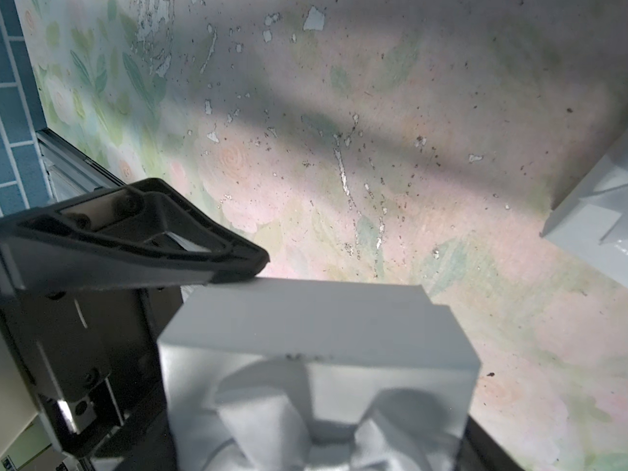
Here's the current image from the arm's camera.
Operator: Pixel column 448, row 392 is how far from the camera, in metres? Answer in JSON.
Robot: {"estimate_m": 0.074}
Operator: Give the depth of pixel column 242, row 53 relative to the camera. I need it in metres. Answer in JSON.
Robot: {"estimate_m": 0.253}
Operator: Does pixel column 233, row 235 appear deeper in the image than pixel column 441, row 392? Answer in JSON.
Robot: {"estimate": true}
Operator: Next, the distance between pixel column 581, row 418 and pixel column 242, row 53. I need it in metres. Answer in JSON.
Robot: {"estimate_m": 0.326}
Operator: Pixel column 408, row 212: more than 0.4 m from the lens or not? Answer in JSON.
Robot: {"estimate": false}
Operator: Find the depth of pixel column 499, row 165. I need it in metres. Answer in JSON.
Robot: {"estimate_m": 0.182}
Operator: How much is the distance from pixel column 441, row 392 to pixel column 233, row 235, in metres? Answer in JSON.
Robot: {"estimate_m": 0.078}
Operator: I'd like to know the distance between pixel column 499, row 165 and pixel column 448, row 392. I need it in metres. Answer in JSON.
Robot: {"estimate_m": 0.147}
